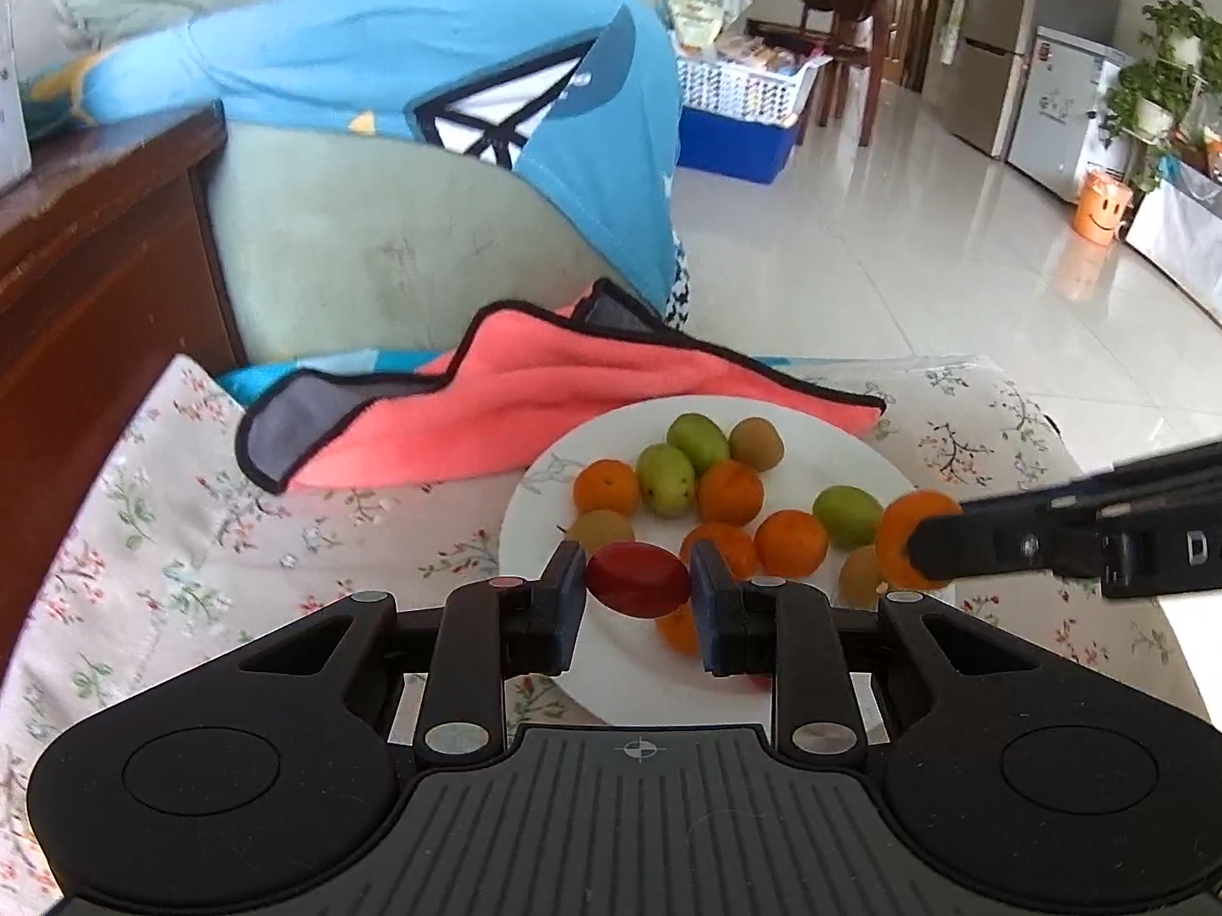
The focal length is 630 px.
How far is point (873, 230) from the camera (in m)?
1.542
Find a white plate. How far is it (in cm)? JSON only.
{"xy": [624, 675], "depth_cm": 21.9}
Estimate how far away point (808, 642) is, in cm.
8.2
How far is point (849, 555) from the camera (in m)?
0.275
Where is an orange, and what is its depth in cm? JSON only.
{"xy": [792, 538], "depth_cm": 25.6}
